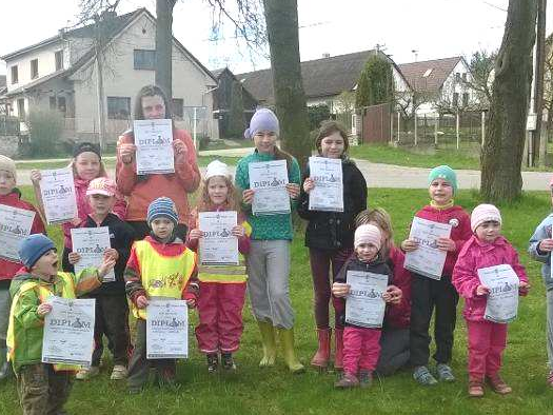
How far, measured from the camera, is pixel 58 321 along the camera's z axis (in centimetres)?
400

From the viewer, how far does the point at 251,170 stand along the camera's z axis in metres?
5.13

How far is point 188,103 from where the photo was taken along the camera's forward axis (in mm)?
44736

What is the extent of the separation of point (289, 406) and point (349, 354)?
610 mm

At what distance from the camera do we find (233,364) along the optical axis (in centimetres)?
526

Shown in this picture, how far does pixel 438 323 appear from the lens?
5.13 meters

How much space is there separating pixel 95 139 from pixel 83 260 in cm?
3750

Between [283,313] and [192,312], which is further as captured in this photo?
[192,312]

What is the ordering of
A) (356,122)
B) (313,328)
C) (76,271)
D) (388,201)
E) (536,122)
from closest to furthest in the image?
(76,271), (313,328), (388,201), (536,122), (356,122)

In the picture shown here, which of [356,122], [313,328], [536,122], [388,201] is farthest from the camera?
[356,122]

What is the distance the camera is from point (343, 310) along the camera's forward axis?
16.5 ft

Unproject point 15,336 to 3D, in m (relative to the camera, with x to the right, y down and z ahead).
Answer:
(-1.55, 0.77, 4.01)

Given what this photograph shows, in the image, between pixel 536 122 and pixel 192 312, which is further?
pixel 536 122

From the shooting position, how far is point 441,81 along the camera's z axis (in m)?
57.1

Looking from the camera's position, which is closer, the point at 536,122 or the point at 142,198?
the point at 142,198

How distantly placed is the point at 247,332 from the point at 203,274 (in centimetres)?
155

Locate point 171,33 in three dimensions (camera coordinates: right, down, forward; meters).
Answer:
(-3.11, -5.14, 20.00)

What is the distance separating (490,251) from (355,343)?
114 centimetres

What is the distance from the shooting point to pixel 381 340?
5235 millimetres

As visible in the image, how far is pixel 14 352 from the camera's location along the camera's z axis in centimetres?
402

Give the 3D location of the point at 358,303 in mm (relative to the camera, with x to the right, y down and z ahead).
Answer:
(576, 677, 4834)

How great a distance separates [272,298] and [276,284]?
11 cm

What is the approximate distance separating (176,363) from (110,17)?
1660 centimetres
